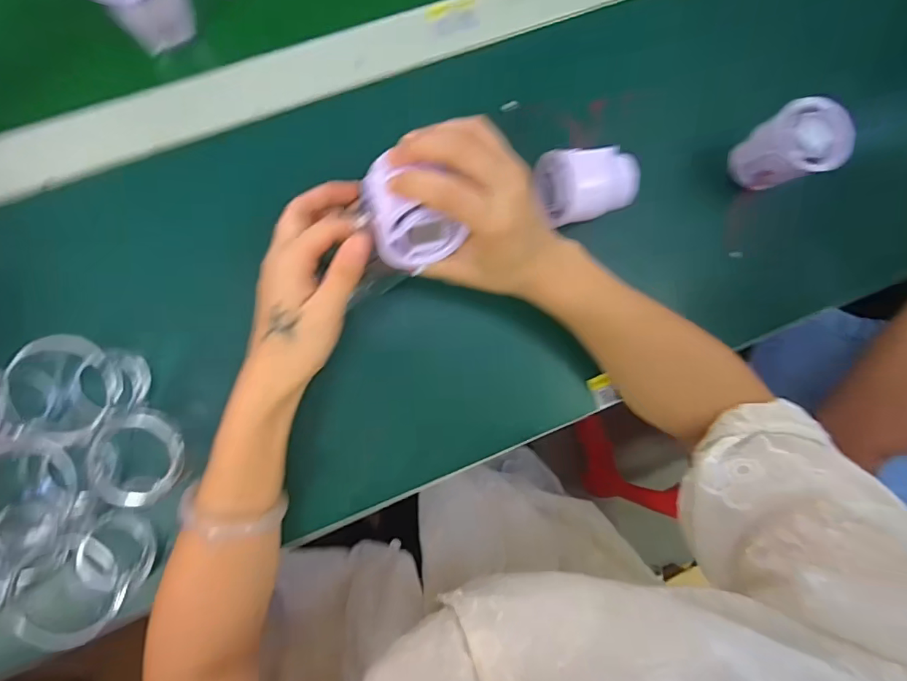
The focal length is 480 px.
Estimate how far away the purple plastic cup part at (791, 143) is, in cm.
36.1
